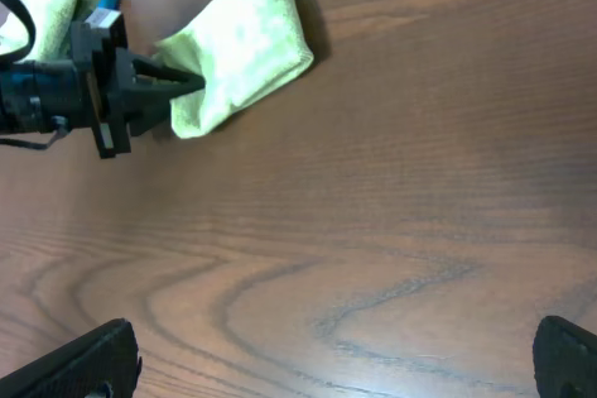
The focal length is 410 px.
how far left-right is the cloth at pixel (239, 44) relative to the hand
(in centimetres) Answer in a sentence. The side offset from the fingertips to the cloth at pixel (239, 44) works out to 8.0 centimetres left.
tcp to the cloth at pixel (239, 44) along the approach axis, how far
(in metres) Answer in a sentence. Measured along the approach axis, the fingertips are short of the cloth at pixel (239, 44) by 0.301 metres.
